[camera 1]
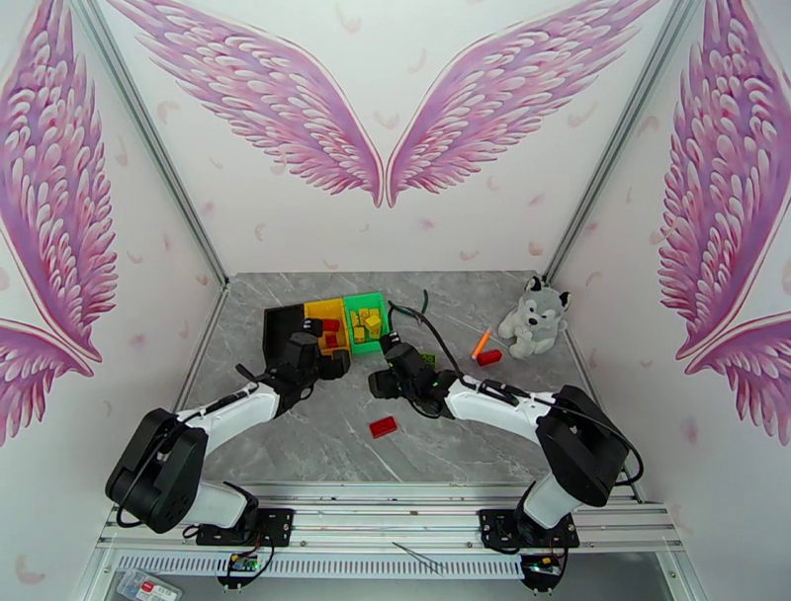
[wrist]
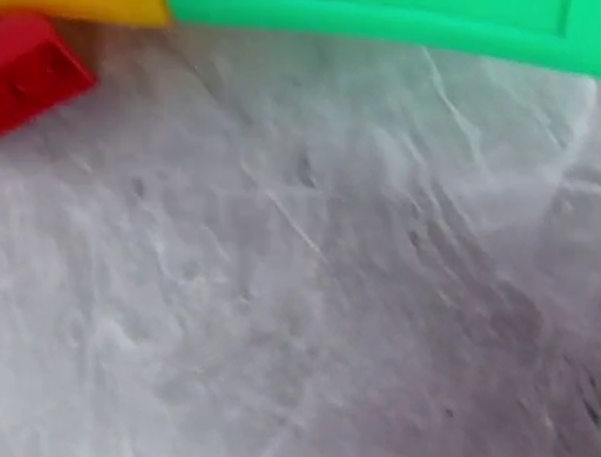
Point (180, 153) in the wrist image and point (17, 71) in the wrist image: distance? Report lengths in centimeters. 6
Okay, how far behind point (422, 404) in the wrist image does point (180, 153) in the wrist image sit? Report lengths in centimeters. 3
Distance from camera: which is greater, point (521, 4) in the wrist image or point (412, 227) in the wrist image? point (412, 227) in the wrist image
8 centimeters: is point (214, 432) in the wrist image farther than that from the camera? Yes.
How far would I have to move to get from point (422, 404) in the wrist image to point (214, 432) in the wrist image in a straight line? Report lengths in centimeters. 6
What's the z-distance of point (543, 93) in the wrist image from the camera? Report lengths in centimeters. 19
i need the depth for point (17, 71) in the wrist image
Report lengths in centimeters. 21
